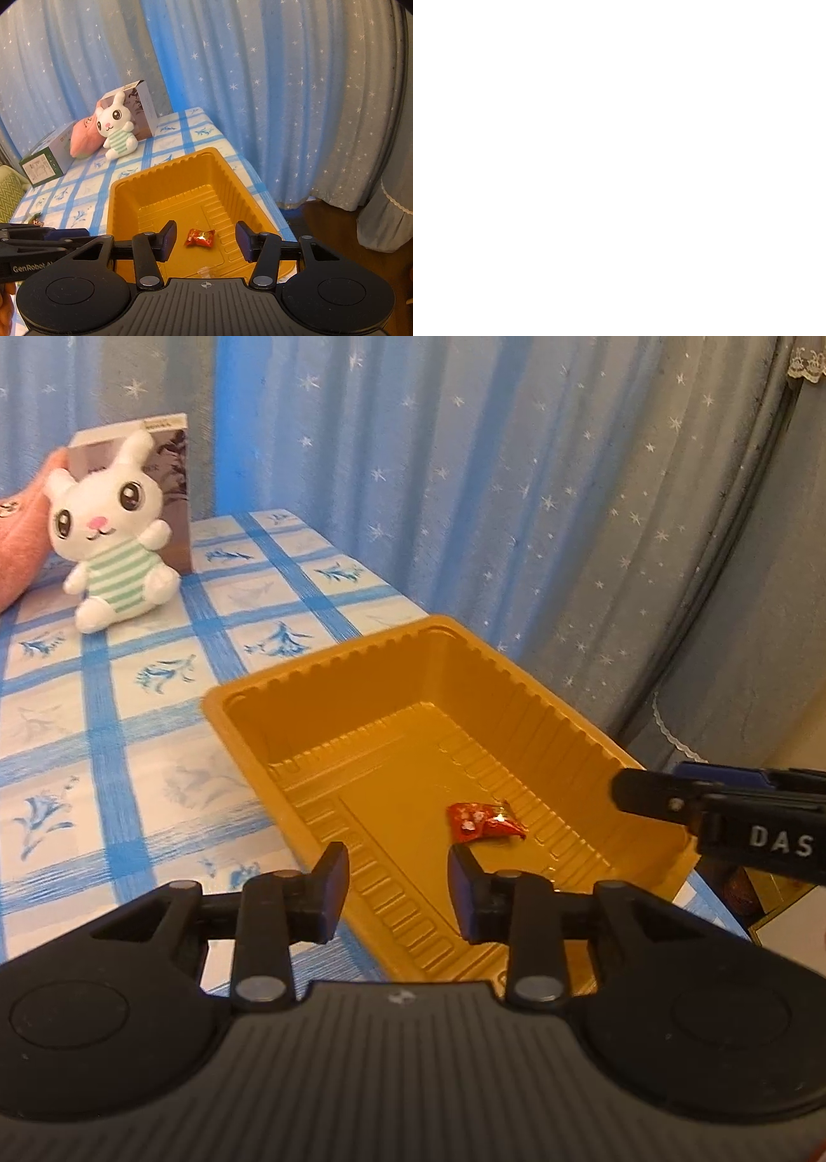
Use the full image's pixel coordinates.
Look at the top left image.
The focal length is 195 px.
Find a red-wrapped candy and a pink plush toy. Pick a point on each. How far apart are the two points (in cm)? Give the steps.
Red-wrapped candy: at (199, 238), depth ~ 27.3 cm
Pink plush toy: at (83, 136), depth ~ 56.2 cm
Offset across the image ~ 47.3 cm
Depth offset = 56.2 - 27.3 = 28.9 cm
Straight-line distance = sqrt(offset across the image**2 + depth offset**2) = sqrt(47.3**2 + 28.9**2) = 55.4 cm
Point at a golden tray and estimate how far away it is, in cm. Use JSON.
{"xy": [123, 204], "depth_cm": 33.2}
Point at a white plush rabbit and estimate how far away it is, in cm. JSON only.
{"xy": [116, 129], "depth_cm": 50.2}
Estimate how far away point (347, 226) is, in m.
0.971
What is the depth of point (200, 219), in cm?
32.6
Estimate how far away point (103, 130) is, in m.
0.506
